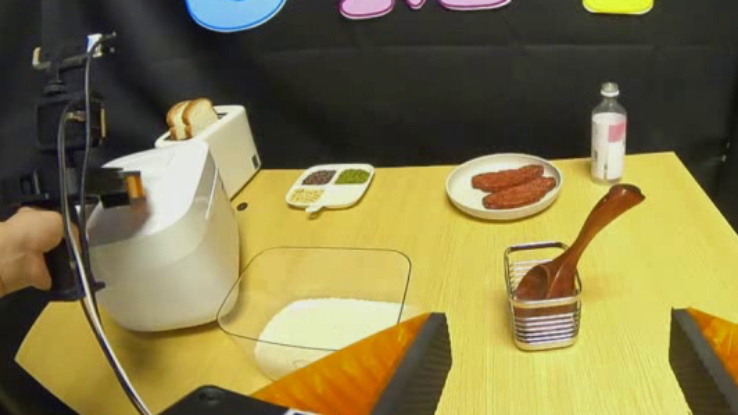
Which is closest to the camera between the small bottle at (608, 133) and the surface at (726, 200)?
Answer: The closer one is the small bottle at (608, 133).
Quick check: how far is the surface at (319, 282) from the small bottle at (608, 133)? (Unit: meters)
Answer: 0.516 m or so.
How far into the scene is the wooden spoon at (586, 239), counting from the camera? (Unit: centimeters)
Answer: I'd say 40.3 cm.
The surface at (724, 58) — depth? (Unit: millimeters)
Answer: Close to 707 mm.
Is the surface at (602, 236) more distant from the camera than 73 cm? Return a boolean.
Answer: false
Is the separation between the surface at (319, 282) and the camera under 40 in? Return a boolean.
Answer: true
